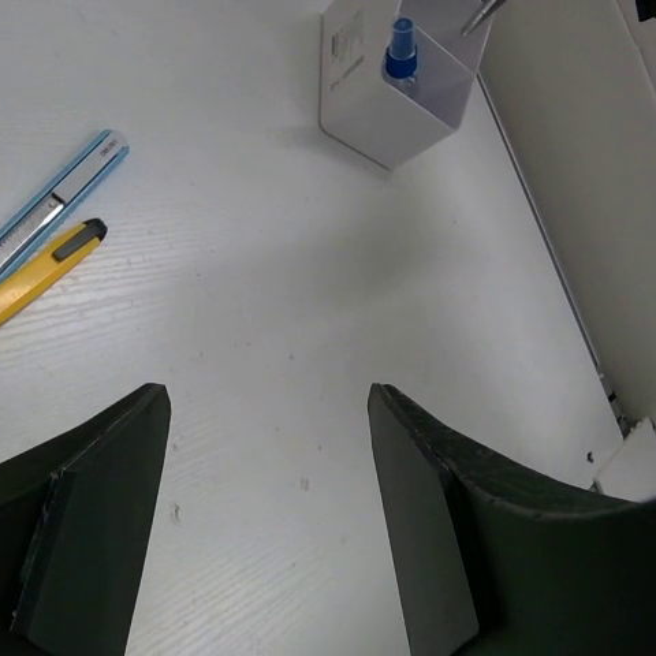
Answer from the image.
**Question:** Which way, right or left in the camera's view, would the short yellow stick at <22, 283> move if kicked on the side turned away from the blue-capped bottle at <401, 47>?
**Answer:** right

**Question:** Is more or less of the silver-blue pen at <32, 223> found on the photo's left half than on its right half?
**Answer:** more

